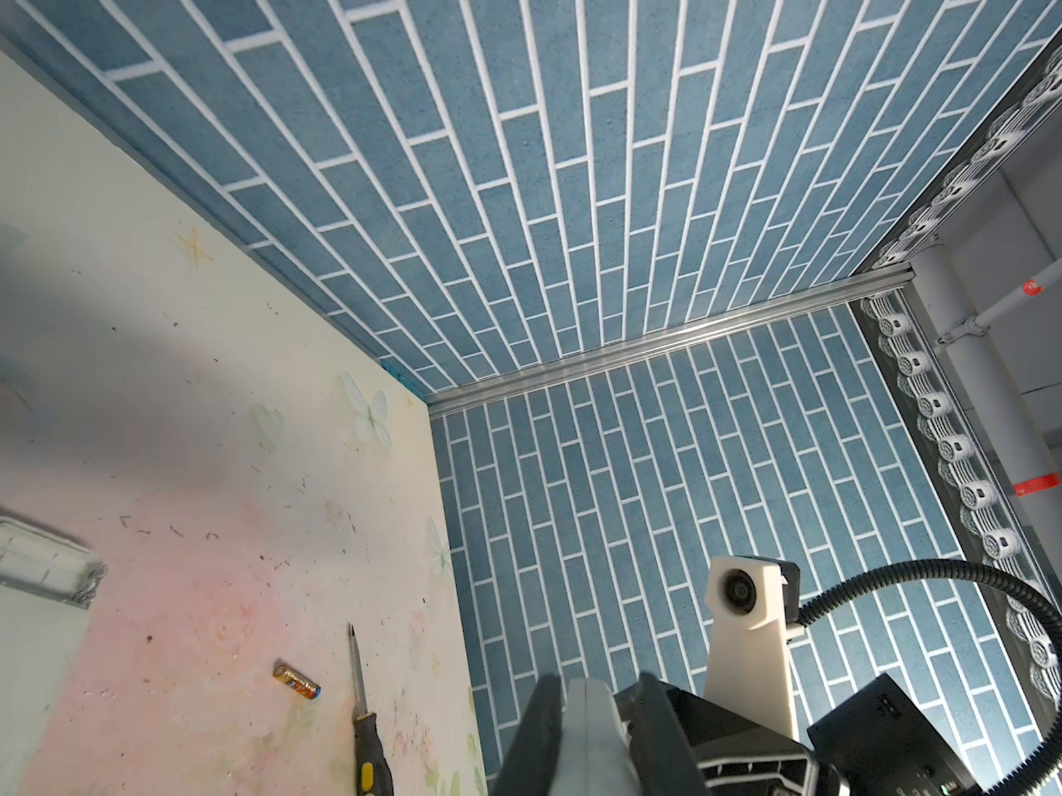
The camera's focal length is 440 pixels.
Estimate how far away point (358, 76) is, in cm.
33.8
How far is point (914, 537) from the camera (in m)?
0.75
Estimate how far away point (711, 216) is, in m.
0.58
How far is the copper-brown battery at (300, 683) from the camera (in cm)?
35.5
